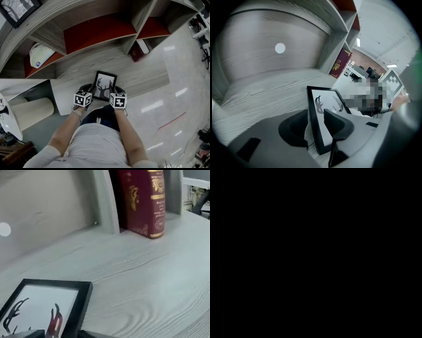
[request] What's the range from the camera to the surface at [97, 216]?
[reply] That's 36.2cm.
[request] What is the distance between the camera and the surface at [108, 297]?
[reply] 14.6cm from the camera.
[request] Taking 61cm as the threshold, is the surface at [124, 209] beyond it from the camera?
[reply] nope
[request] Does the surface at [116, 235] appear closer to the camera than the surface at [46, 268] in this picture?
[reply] nope
